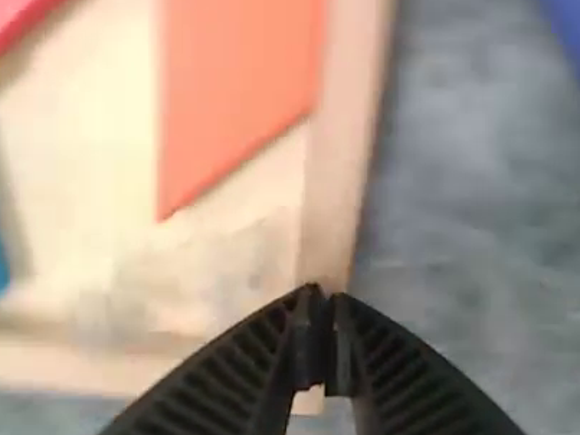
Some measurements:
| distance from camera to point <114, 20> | 120 mm |
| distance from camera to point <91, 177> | 133 mm |
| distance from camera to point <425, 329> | 135 mm |
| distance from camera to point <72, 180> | 134 mm |
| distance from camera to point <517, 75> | 114 mm |
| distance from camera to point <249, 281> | 138 mm |
